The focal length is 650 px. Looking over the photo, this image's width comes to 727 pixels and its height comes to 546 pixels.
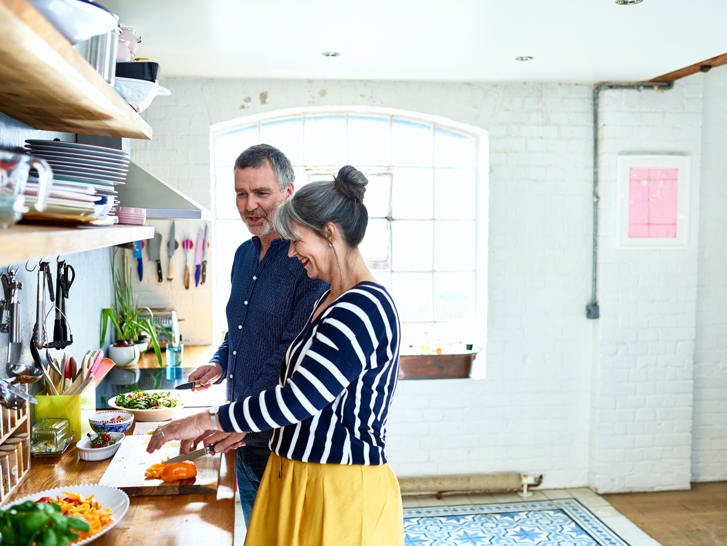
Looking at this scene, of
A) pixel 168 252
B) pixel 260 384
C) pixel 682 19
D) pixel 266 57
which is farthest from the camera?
pixel 168 252

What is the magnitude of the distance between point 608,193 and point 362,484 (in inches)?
131

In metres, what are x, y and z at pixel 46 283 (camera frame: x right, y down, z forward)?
(-1.18, 0.04, 2.39)

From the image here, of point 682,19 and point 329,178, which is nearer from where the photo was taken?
point 682,19

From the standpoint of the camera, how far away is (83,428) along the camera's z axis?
7.40 ft

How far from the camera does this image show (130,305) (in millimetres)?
4143

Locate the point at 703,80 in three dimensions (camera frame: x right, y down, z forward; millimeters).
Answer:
(2269, -1286, 4338)

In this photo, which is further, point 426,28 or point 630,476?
point 630,476

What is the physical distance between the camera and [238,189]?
2.28 m

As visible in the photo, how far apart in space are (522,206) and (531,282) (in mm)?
524

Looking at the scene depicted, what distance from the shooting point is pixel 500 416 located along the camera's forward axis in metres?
4.49

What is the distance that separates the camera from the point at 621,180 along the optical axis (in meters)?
4.33

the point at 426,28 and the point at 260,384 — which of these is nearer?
the point at 260,384

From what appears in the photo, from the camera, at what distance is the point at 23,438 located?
1.83 m

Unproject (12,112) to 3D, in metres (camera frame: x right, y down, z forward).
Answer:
(-0.93, -0.43, 1.71)

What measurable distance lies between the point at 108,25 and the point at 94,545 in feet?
3.84

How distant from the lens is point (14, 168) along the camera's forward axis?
3.01ft

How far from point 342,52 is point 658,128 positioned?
2256 millimetres

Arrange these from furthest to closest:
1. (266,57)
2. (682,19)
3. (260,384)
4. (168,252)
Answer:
(168,252), (266,57), (682,19), (260,384)

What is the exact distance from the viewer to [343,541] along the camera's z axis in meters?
1.70

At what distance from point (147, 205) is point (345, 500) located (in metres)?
1.13

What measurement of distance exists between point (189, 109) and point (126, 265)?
108 cm

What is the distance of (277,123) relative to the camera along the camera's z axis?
14.5 feet
